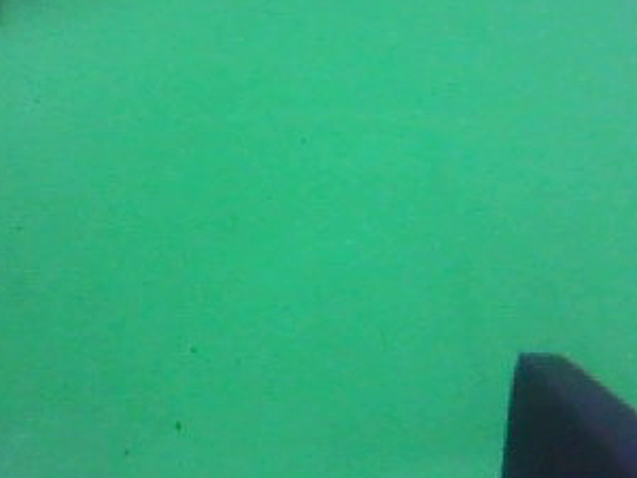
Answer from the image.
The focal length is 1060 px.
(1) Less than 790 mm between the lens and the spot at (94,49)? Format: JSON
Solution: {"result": true}
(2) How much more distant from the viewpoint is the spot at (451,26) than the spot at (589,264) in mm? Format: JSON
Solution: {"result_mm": 84}
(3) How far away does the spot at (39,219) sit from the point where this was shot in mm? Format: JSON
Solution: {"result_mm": 453}
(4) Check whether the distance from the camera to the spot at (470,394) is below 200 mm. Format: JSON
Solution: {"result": false}
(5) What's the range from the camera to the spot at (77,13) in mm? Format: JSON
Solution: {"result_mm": 533}
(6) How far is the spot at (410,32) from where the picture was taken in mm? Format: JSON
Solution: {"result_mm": 544}
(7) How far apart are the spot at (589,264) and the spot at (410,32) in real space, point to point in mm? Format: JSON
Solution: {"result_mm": 155}
